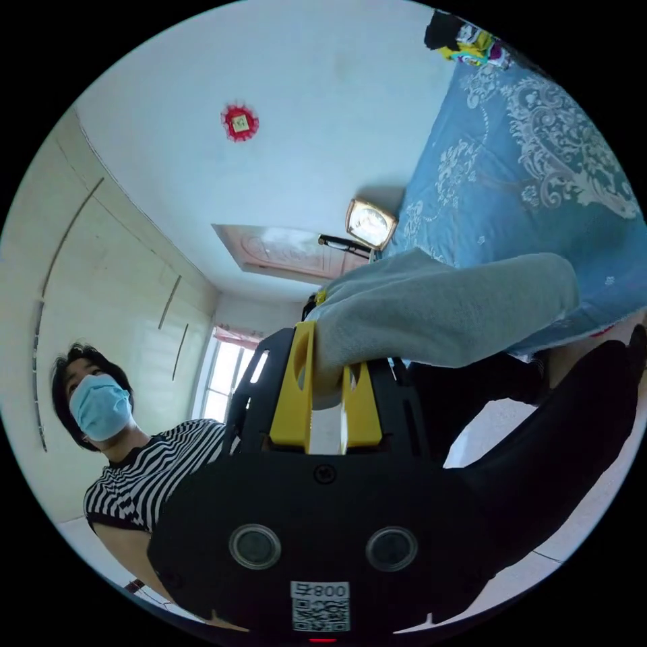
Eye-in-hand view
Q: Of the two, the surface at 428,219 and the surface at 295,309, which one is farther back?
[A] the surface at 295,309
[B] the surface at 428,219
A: [A]
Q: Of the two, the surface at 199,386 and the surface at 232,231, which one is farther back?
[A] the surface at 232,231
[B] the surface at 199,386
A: [B]
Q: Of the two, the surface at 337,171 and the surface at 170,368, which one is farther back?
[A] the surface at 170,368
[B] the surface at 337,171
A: [A]
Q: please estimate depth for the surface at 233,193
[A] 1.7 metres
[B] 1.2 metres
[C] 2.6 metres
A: [B]
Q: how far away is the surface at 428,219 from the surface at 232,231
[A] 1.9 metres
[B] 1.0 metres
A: [A]
